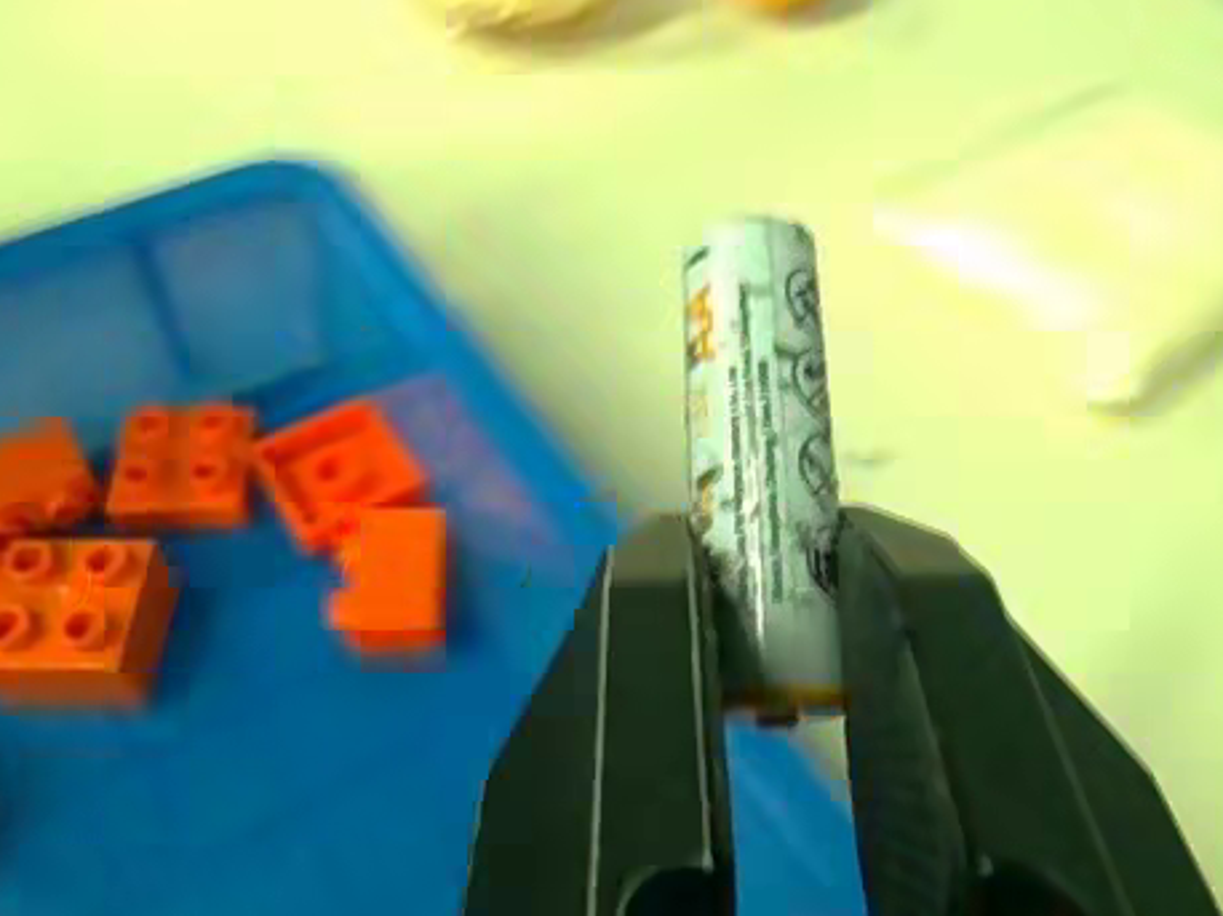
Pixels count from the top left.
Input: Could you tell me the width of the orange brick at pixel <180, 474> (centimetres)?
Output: 3.0
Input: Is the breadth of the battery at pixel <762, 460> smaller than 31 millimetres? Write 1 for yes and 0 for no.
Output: 1
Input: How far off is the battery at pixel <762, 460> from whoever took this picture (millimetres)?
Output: 99
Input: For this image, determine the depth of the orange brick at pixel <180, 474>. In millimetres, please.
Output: 249
